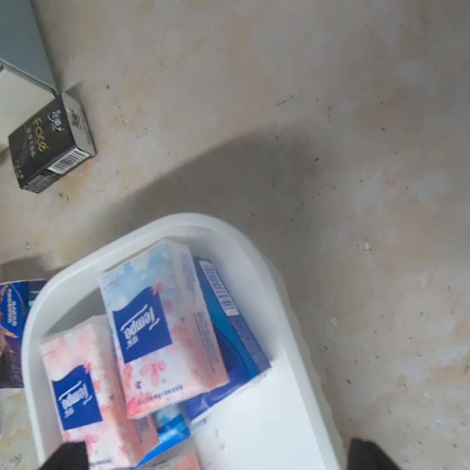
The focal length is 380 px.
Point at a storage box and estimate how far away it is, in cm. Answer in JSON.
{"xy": [51, 145], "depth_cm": 28.3}
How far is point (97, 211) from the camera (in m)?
0.293
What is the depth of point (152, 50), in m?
0.280
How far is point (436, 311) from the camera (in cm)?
19.6
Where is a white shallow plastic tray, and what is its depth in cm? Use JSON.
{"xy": [266, 442], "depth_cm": 22.6}
